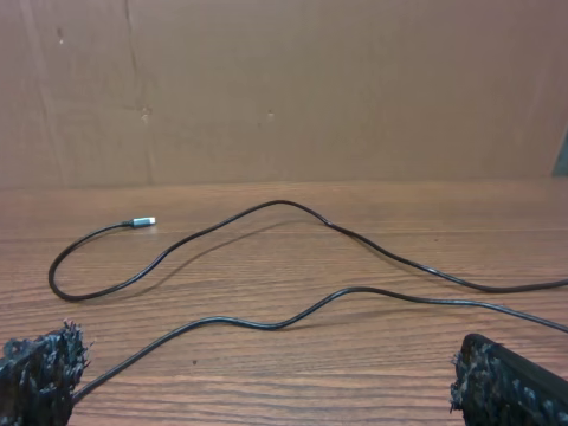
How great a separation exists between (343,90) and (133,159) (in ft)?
1.129

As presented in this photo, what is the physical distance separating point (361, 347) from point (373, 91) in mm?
388

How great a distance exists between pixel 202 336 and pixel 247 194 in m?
0.292

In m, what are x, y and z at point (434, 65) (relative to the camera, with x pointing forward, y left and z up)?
(0.558, -0.218, 0.213)

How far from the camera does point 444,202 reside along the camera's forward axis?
566mm

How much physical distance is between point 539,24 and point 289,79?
35.3 centimetres

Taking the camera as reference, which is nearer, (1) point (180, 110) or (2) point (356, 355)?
(2) point (356, 355)

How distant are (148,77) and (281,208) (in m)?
0.271

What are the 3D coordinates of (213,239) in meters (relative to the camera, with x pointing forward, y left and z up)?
(0.476, 0.088, -0.033)

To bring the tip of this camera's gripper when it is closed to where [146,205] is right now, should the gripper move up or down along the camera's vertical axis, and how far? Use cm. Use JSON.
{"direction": "up", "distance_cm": 4.6}

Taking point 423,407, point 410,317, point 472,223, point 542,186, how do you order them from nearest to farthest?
point 423,407 → point 410,317 → point 472,223 → point 542,186

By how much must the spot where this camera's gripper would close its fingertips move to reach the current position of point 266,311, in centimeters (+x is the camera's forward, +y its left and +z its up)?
(26.8, 1.3, -5.9)

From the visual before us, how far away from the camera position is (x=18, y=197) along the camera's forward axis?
1.919 ft

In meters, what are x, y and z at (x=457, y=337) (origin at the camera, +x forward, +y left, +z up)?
(0.336, -0.150, -0.108)

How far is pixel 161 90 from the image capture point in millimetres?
558

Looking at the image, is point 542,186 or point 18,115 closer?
point 18,115

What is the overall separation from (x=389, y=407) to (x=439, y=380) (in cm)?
4.9

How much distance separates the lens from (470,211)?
21.25 inches

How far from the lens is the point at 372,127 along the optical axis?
596 millimetres

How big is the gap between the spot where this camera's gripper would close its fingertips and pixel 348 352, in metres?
0.248

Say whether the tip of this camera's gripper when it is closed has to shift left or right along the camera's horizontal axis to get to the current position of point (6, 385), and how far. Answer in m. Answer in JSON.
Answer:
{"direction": "left", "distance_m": 0.046}

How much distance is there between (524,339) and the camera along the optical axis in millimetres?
336

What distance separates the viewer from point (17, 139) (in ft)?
1.905

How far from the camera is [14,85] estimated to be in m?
0.545

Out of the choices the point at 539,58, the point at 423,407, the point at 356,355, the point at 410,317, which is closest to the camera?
the point at 423,407

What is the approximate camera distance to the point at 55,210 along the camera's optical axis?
0.544 metres
